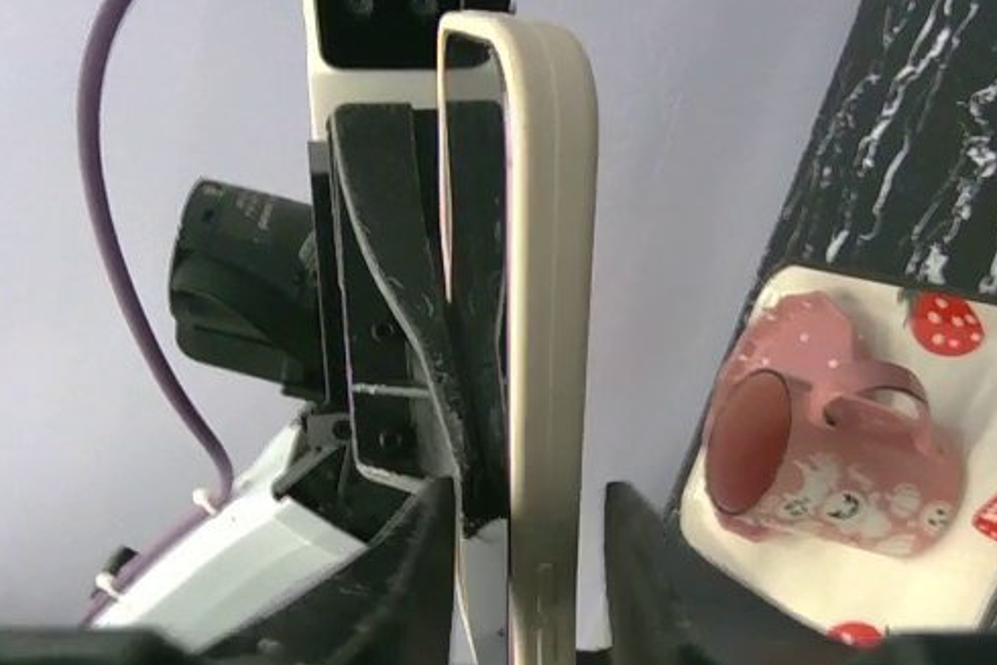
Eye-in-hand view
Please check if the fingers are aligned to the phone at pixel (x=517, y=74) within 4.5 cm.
No
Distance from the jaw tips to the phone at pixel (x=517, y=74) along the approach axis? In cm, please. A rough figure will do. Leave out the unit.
2
